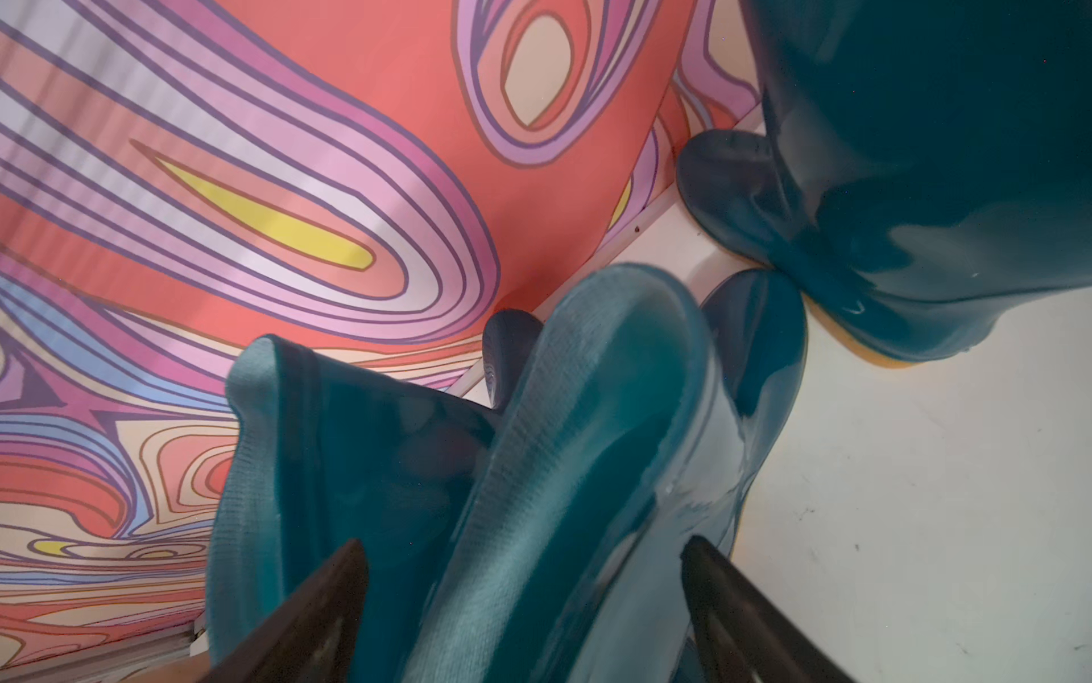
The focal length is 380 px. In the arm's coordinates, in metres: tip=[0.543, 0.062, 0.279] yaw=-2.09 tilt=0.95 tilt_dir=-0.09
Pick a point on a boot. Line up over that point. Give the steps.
Boot: pixel (911, 186)
Going straight down, the gripper lands at: (695, 520)
Error right in the picture ≈ 0.118 m
Error up in the picture ≈ 0.116 m
Picture right, in the arm's axes = (cos(yaw), sin(yaw)) = (cos(-2.09), sin(-2.09)) = (-0.496, -0.868)
Picture up, in the arm's axes = (-sin(yaw), cos(yaw)) = (0.868, -0.496)
Move = error right × picture right + error up × picture up = 0.118 × (-0.496, -0.868) + 0.116 × (0.868, -0.496) = (0.042, -0.160) m
New position = tip + move = (0.543, 0.062) + (0.042, -0.160) = (0.585, -0.098) m
Distance to move = √(0.042² + (-0.160)²) = 0.165 m
Lined up before the move (within 0.02 m)? 0.165 ≥ 0.02, so no
